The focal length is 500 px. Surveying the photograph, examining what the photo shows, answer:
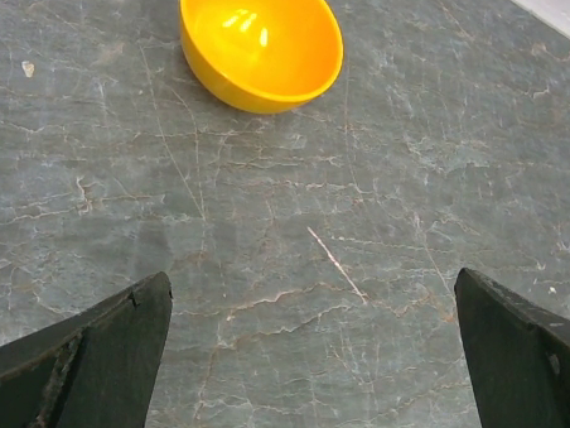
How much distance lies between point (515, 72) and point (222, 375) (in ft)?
1.474

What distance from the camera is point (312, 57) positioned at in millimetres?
351

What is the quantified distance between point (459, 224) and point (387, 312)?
0.115 meters

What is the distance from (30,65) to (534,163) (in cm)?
44.8

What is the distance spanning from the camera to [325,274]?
34.6 cm

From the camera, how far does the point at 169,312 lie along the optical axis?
0.500 ft

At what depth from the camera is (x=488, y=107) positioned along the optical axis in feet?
1.596

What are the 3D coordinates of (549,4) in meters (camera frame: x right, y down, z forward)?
(0.331, -0.263, 0.599)

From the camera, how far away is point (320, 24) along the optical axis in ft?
1.146

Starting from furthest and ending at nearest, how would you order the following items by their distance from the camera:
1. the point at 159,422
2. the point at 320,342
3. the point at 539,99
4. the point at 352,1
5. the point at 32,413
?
1. the point at 539,99
2. the point at 352,1
3. the point at 320,342
4. the point at 159,422
5. the point at 32,413

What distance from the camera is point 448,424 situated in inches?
13.66

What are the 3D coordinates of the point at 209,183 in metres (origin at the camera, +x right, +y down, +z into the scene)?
(-0.049, -0.020, 0.332)

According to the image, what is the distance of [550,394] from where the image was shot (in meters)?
0.086

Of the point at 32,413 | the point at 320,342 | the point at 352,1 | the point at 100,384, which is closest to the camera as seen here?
the point at 32,413

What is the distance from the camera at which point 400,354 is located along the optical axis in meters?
0.350

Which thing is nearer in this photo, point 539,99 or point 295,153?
point 295,153

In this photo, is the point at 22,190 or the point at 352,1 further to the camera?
the point at 352,1

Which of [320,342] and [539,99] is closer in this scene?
[320,342]

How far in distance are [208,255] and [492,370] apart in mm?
223

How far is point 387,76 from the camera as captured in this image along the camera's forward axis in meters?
0.438

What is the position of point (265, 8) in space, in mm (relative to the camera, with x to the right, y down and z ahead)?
(-14, -147, 357)

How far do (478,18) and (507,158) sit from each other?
0.170 metres

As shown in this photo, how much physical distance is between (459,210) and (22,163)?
0.330 metres
